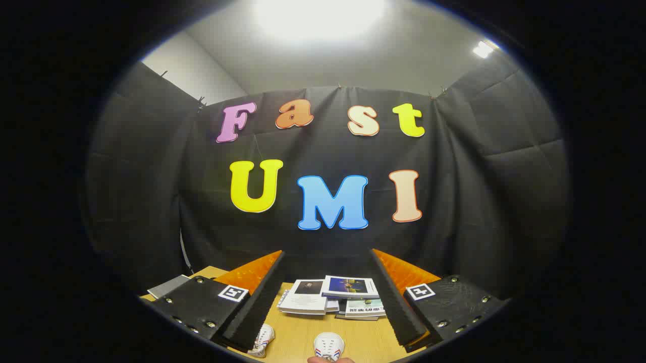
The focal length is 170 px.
Prompt: Could you tell me how far apart the spot at pixel (316, 206) and the spot at pixel (338, 311) really are, in inches?
Response: Around 22.7 inches.

Prompt: Please tell me the depth of the spot at pixel (338, 311) as seen from the camera. Answer in inches.
Response: Depth: 17.5 inches.

Prompt: Distance of the spot at pixel (399, 216) relative to the spot at pixel (447, 199), in inches?
Response: My estimate is 12.8 inches.

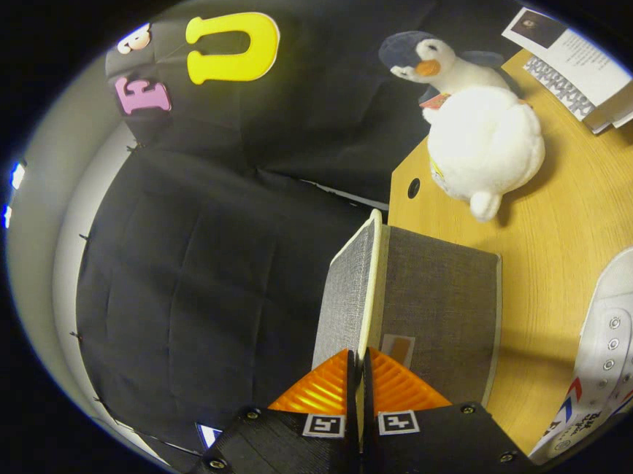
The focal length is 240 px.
Prompt: Could you tell me how far apart the grey fabric storage box @ (440, 309) and the spot at pixel (233, 208) really are, in inches?
Response: Around 37.5 inches.

Prompt: Please tell me the depth of the spot at pixel (477, 217) as seen from the camera. Answer in inches.
Response: Depth: 9.3 inches.

Prompt: Distance of the spot at pixel (228, 94) relative to the spot at pixel (315, 181), in inches?
Response: My estimate is 22.2 inches.

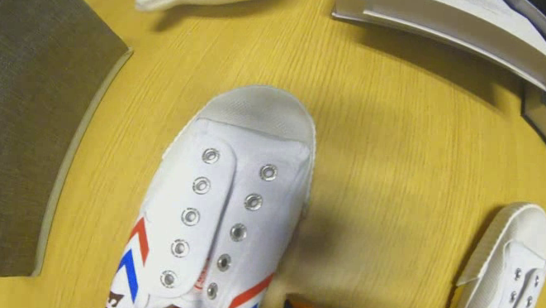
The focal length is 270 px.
Prompt: Could you tell me how far apart the spot at pixel (410, 137) and the worktop @ (382, 163) really are, in inches?
Response: Around 1.5 inches.

Prompt: Please tell me the depth of the worktop @ (382, 163) as seen from the camera. Answer in inches.
Response: Depth: 7.3 inches.

Prompt: Distance of the spot at pixel (38, 74) relative to the spot at pixel (132, 89), in inches?
Response: My estimate is 3.9 inches.

